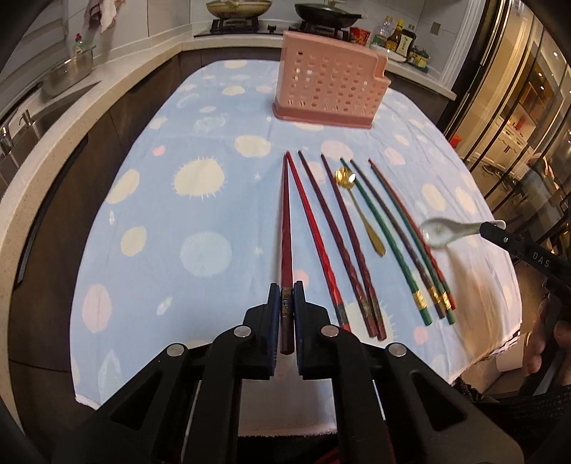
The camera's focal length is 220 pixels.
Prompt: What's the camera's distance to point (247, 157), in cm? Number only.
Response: 26.2

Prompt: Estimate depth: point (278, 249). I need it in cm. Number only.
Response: 20.3

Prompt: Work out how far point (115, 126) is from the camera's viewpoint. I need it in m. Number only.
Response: 0.349

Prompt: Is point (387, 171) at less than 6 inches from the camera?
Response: no

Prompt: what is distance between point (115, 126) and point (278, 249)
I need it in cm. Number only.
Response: 48.8

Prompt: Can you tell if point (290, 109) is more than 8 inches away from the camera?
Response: yes

